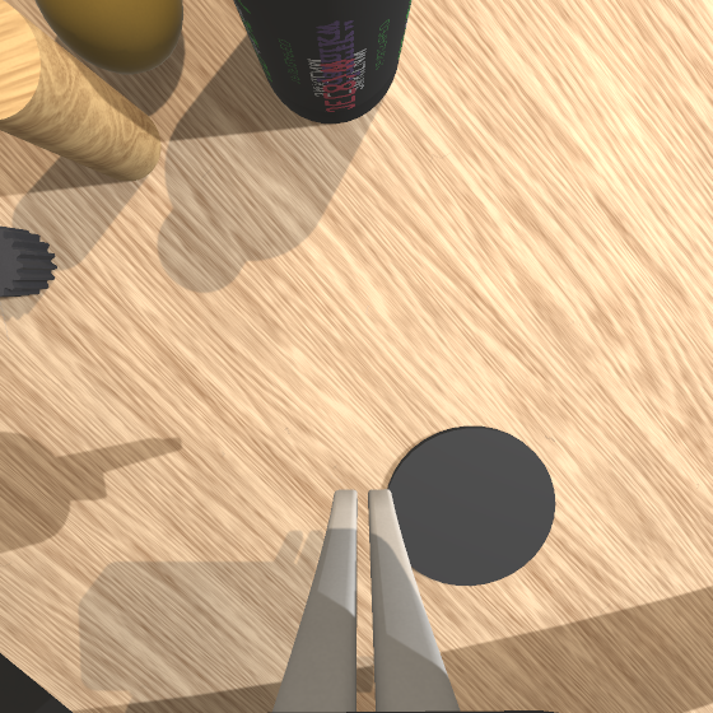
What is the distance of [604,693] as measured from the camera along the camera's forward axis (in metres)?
0.26

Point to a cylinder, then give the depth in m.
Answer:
(69, 105), 0.139 m

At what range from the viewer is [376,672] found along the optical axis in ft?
0.22

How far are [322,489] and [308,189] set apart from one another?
0.15 meters

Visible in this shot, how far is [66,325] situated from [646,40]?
0.30 meters

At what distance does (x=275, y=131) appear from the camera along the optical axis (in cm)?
20.1

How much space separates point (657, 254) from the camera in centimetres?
21.2

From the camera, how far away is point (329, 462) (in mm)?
229

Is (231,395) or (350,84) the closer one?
(350,84)

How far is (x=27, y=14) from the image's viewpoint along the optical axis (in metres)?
0.19

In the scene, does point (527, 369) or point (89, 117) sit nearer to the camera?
point (89, 117)

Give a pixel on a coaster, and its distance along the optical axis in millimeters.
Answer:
(471, 504), 230 millimeters

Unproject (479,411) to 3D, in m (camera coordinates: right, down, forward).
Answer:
(0.063, 0.028, 0.225)

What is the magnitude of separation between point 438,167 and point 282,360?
11.9cm

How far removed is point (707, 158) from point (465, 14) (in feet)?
0.43

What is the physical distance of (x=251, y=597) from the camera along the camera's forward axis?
24.2 centimetres

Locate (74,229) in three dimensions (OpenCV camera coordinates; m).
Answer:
(-0.133, -0.060, 0.208)

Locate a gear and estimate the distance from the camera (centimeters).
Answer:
(23, 262), 19.1 centimeters

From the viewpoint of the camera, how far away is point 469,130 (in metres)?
0.20

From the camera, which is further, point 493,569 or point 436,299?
point 493,569
